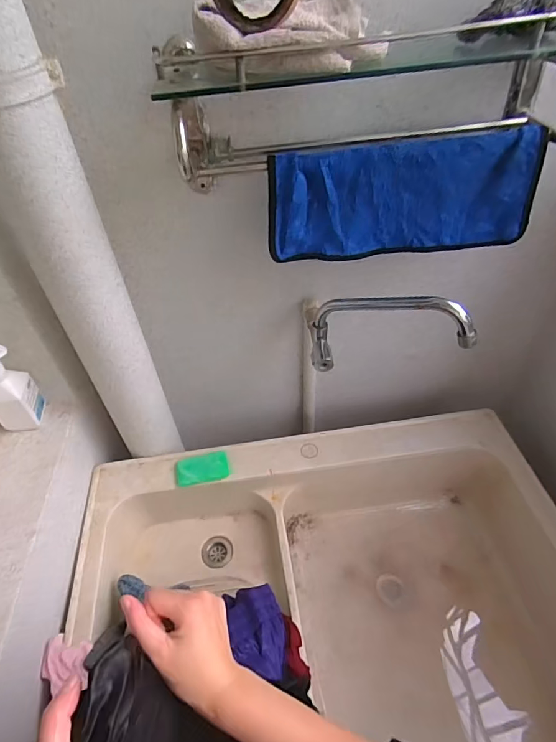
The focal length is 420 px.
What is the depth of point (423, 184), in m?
0.547
